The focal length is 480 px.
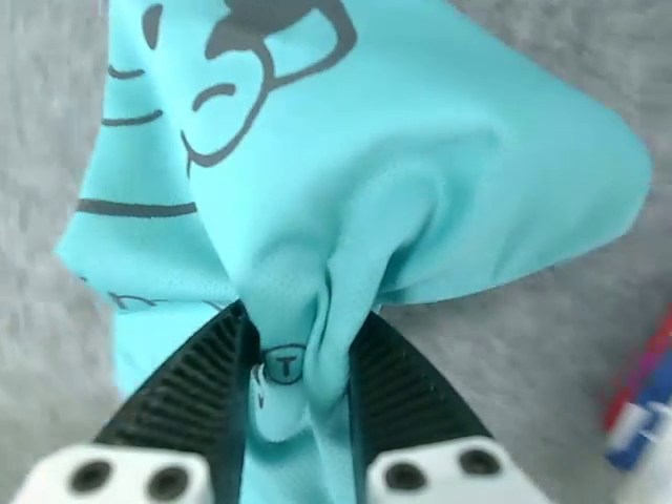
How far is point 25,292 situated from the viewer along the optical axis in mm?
211

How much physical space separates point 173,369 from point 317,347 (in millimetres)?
36

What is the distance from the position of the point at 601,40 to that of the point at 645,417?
0.507ft

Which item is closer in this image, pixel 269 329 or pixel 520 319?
pixel 269 329

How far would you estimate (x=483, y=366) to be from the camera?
0.212 metres

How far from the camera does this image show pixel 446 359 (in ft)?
0.693

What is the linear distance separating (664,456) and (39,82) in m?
0.282

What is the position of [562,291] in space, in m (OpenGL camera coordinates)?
(0.094, -0.018, -0.195)

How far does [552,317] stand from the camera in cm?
20.0

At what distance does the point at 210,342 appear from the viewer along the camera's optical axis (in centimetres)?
11.0

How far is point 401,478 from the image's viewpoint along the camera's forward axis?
0.076 meters

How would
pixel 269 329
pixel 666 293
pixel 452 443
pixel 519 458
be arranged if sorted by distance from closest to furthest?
1. pixel 452 443
2. pixel 269 329
3. pixel 666 293
4. pixel 519 458

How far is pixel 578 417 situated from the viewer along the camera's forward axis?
0.221 metres

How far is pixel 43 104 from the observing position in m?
0.179

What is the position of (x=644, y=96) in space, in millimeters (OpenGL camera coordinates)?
(108, 52, -164)

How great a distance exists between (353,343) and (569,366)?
140mm

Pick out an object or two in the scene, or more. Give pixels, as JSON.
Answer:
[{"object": "teal shirt", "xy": [357, 179]}]
